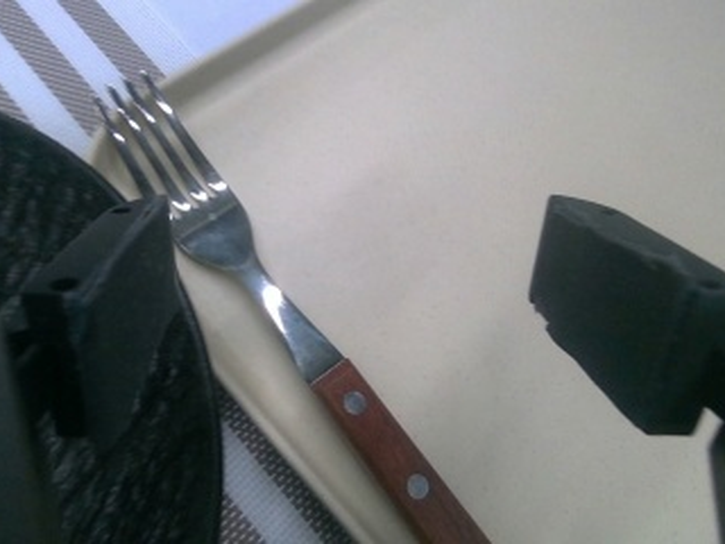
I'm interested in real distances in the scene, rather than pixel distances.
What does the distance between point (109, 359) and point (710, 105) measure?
251 mm

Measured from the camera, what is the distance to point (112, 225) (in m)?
0.086

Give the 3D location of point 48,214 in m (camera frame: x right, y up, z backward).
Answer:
(-0.085, 0.016, -0.127)

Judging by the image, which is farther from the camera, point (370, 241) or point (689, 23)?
point (689, 23)

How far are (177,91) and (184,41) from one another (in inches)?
1.11

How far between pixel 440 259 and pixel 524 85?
0.284 feet

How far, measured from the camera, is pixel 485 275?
0.167 metres

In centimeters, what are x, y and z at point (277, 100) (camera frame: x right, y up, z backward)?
(-3.0, 6.1, -17.3)

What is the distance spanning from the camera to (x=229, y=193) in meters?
0.155

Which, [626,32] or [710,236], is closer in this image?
[710,236]

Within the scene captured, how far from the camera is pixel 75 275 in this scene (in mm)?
70

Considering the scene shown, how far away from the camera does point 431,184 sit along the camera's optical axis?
175 mm

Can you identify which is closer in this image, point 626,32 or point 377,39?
point 377,39

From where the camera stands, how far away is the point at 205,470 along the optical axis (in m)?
0.112

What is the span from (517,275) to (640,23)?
0.472ft

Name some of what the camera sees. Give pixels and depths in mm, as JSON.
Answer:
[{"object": "fork", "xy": [297, 329], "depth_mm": 141}]

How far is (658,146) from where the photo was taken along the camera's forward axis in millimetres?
204

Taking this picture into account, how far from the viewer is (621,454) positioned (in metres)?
0.156
